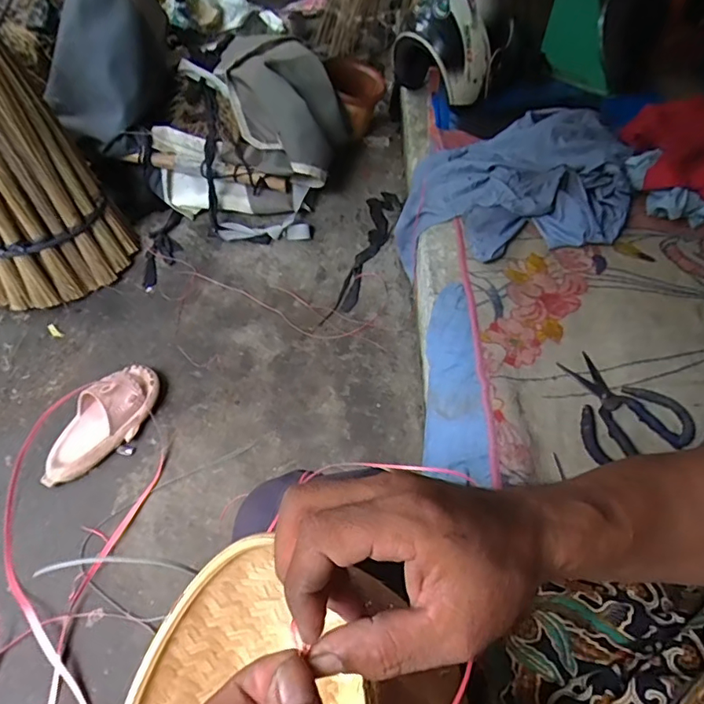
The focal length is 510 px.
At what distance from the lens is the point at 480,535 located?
23.1 centimetres

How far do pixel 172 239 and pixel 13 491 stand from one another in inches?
24.84

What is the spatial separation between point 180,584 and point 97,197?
792 millimetres

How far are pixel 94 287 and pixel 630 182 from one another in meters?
1.174

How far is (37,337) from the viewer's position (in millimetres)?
1140

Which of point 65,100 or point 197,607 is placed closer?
point 197,607

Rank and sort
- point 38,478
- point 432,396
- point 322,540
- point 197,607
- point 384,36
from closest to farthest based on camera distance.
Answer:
point 322,540
point 197,607
point 432,396
point 38,478
point 384,36

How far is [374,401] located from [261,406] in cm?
23.2

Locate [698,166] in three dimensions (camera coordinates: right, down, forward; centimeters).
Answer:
(68.1, -36.4, 99.8)

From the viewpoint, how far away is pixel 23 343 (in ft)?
3.715

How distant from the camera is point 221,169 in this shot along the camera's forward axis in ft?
3.799

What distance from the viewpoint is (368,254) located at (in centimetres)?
123.2

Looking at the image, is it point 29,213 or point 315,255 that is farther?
point 315,255

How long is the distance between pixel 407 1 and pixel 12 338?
1.208 m

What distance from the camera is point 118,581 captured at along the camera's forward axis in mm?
843

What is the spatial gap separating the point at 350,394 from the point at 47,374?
0.655m

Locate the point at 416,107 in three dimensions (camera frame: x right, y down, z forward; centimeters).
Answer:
(14.7, -56.1, 116.3)

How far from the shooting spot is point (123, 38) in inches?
40.31

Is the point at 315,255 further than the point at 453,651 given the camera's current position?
Yes

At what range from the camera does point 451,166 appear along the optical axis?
1.030 meters

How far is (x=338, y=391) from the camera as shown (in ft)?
3.467

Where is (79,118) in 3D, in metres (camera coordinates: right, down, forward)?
(-0.575, -0.494, 1.072)

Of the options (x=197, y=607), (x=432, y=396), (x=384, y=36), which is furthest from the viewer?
(x=384, y=36)
